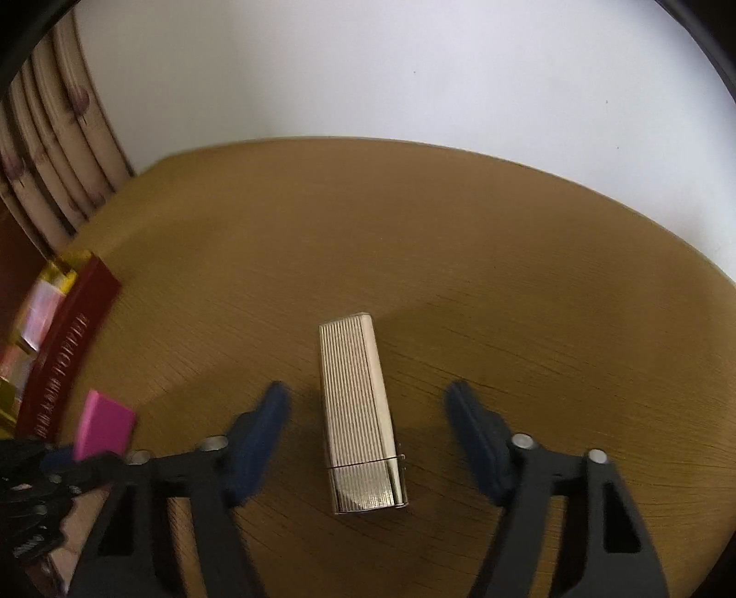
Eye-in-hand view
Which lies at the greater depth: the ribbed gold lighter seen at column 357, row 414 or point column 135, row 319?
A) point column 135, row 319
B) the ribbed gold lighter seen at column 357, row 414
A
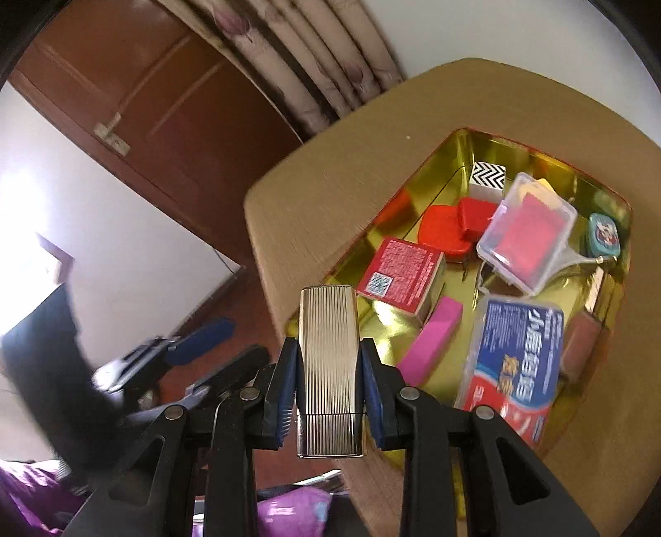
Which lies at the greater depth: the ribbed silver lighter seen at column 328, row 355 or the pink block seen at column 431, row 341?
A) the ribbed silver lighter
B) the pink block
B
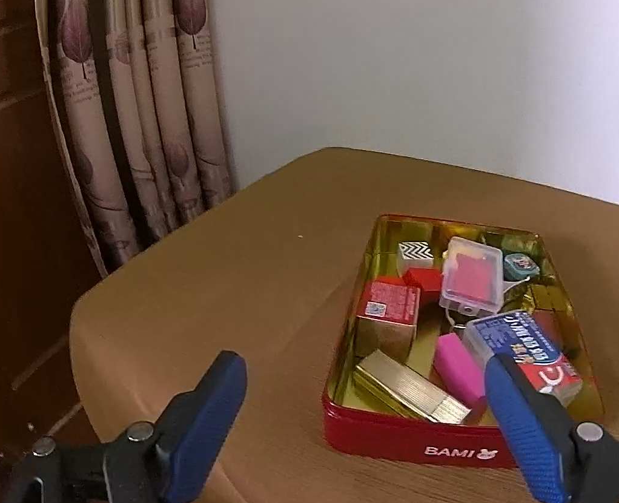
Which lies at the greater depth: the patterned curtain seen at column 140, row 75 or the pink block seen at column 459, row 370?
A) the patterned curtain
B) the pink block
A
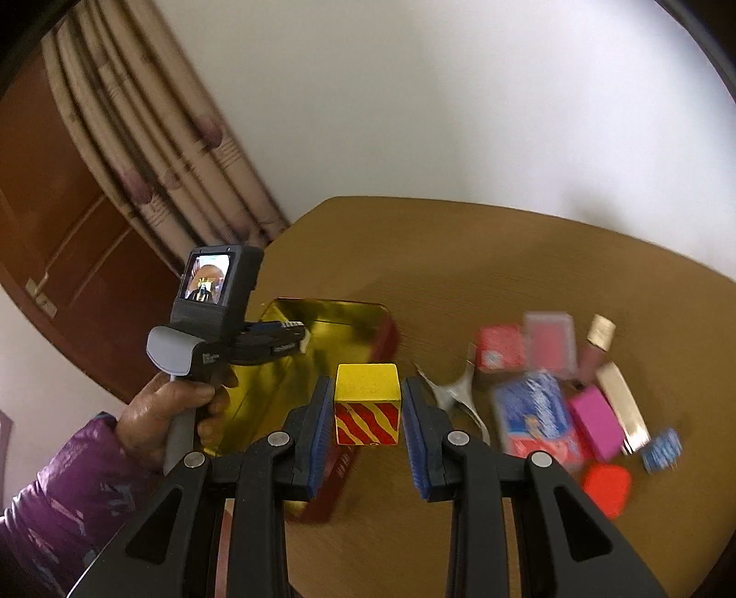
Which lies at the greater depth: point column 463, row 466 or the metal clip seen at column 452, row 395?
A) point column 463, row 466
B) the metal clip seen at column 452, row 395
B
